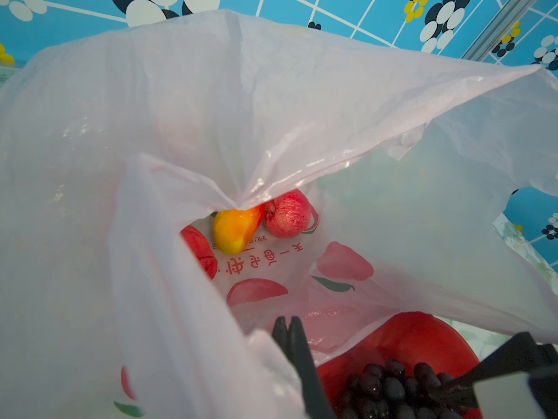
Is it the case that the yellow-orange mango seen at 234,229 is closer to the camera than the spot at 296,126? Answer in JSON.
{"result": false}

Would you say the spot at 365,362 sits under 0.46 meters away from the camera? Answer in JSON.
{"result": true}

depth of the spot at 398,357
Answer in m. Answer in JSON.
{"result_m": 0.269}

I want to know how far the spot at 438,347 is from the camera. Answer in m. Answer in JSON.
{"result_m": 0.258}

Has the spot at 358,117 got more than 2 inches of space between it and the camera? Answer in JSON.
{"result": true}

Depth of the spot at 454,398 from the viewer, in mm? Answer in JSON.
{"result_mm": 169}

